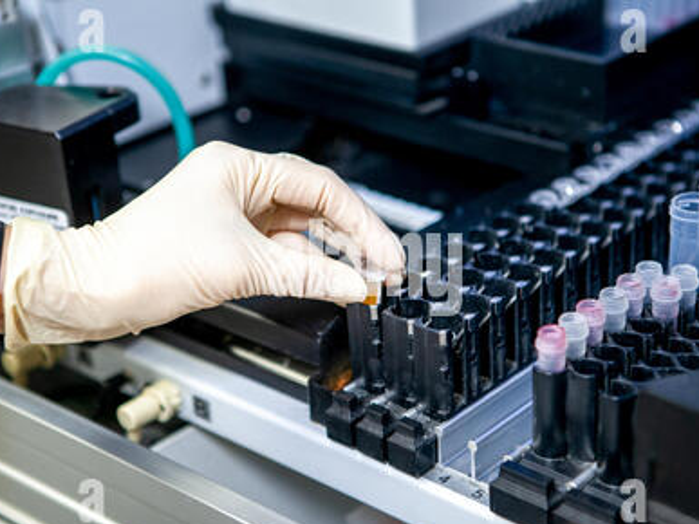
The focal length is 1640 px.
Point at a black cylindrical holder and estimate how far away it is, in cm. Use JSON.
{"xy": [616, 432], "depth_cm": 69.3}
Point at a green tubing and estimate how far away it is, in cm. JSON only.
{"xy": [138, 67], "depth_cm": 86.1}
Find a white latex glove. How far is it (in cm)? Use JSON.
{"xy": [192, 248], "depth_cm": 75.3}
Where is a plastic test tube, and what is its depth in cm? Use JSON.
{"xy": [696, 235], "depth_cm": 76.0}
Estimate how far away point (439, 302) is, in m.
0.76
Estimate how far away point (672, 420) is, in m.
0.65
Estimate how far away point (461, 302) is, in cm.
75.6
